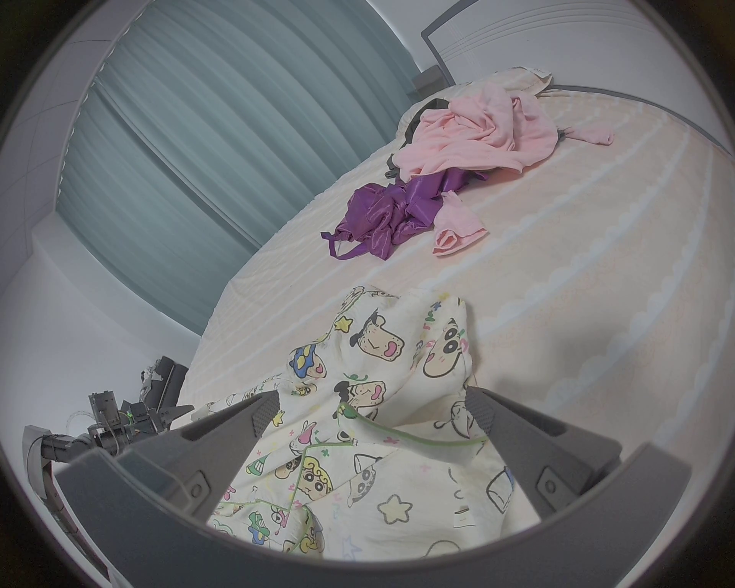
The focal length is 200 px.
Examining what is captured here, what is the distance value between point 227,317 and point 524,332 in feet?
3.044

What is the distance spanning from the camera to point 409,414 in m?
0.136

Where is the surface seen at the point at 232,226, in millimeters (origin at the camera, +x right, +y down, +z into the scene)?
(-1041, -522, 1308)

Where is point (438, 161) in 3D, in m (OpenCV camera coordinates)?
(0.106, -0.195, 0.247)

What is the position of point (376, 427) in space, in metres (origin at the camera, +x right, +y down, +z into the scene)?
(0.005, 0.074, 0.098)

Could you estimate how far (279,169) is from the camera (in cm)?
113.8

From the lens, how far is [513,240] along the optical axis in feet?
0.590

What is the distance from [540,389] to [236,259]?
188.5 cm

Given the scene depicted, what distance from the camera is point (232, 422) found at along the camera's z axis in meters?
0.054

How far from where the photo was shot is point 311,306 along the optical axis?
34.1 cm

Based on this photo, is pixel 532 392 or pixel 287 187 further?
pixel 287 187

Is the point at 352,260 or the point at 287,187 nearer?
the point at 352,260

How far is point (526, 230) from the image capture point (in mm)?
175

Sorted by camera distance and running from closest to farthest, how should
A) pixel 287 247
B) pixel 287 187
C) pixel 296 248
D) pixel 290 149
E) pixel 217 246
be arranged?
pixel 296 248 < pixel 287 247 < pixel 290 149 < pixel 287 187 < pixel 217 246

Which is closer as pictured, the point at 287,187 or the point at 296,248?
the point at 296,248

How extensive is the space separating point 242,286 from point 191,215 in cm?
101.5

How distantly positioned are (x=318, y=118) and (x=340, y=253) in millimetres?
1204

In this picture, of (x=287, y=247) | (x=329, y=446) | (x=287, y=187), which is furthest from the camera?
(x=287, y=187)

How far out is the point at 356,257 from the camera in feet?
1.133

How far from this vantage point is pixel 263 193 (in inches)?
47.94

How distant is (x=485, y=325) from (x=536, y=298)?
51mm

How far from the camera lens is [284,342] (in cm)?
32.8

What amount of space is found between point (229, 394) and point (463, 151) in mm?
622
